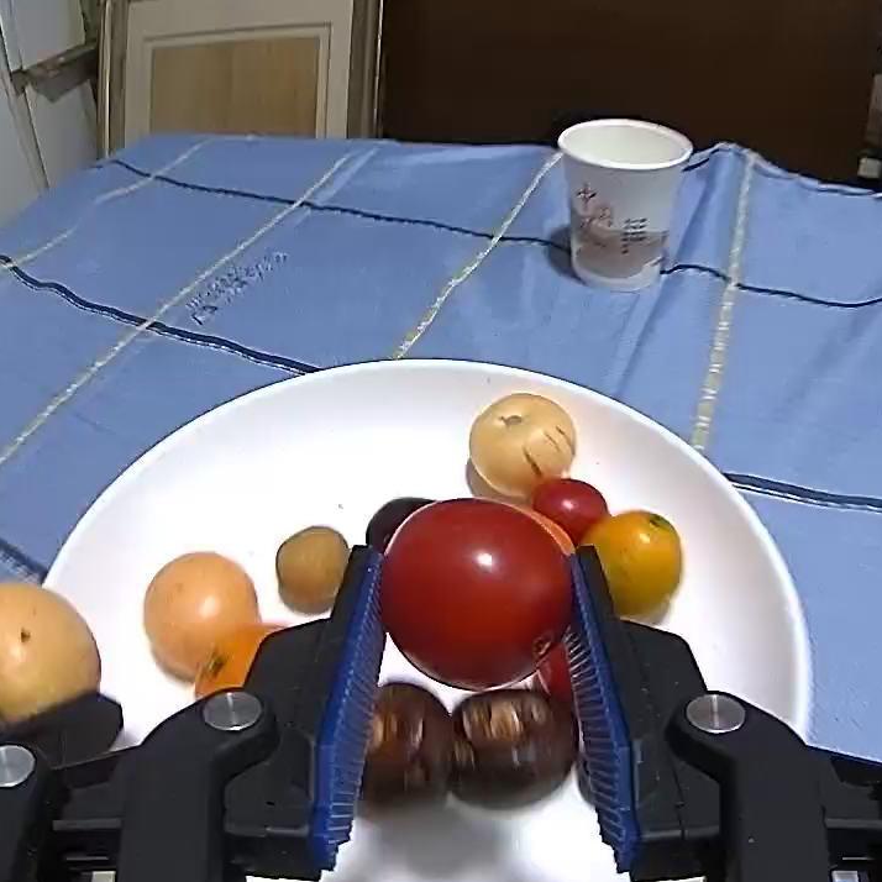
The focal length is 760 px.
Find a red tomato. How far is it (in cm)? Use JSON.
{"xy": [479, 593], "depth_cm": 10.9}
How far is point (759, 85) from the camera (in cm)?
110.5
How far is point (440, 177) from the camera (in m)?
0.556
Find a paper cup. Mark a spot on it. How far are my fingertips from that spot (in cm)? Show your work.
Where the fingertips would meet: at (483, 587), depth ≈ 12.9 cm
Paper cup: at (621, 222), depth ≈ 40.4 cm
Forward = object depth − fingertip depth = 40.4 − 12.9 = 27.5 cm
Right of the fingertips ≈ 7.8 cm
Down from the fingertips ≈ -12.1 cm
Straight-line distance = √(forward² + right² + down²) = √(27.5² + 7.8² + (-12.1)²) = 31.0 cm
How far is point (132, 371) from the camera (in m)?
0.387
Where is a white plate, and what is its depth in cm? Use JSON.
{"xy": [757, 599], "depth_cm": 23.4}
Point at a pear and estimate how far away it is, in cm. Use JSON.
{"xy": [19, 649], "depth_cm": 14.1}
